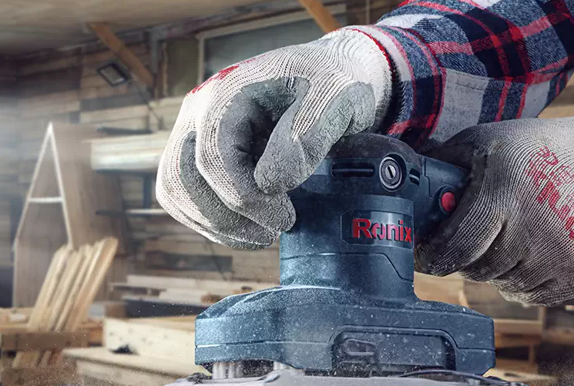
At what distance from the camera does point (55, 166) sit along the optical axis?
568 cm

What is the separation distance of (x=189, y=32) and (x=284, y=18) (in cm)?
87

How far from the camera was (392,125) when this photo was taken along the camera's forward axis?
880 millimetres

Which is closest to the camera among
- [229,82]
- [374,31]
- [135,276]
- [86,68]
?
[229,82]

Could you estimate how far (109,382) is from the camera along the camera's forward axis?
10.1ft

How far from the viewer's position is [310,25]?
4646 mm

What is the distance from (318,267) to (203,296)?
11.5 feet

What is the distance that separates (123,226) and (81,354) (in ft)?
7.94

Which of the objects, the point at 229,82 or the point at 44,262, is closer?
the point at 229,82

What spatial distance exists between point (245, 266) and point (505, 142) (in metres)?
4.25

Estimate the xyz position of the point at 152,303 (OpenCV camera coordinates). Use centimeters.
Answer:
(-80, 65, 502)

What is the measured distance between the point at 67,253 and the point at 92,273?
520 millimetres

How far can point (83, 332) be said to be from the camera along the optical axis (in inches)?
160

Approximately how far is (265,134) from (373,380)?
229 mm

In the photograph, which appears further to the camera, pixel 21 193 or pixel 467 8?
pixel 21 193

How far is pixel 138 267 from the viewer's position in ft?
19.5

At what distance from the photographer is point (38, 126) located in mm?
6959

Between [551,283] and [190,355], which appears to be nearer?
[551,283]

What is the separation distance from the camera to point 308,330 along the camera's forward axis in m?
0.72

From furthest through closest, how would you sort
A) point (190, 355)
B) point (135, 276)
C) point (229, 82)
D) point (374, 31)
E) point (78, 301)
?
point (135, 276)
point (78, 301)
point (190, 355)
point (374, 31)
point (229, 82)

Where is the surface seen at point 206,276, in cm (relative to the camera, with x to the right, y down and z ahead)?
(-51, 53, 534)

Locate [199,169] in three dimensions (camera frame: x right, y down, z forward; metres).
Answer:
(-0.07, -0.02, 0.70)

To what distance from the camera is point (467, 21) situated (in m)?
0.97
